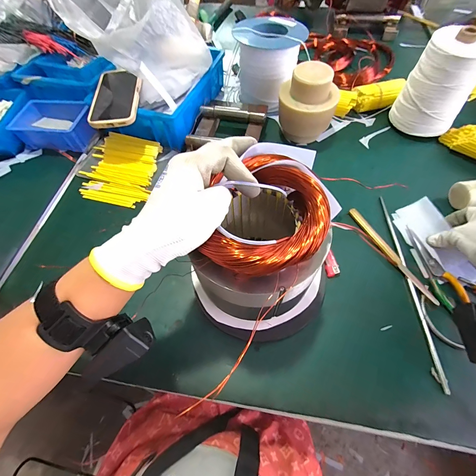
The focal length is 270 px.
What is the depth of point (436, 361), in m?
0.39
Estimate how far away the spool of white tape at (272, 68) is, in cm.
57.7
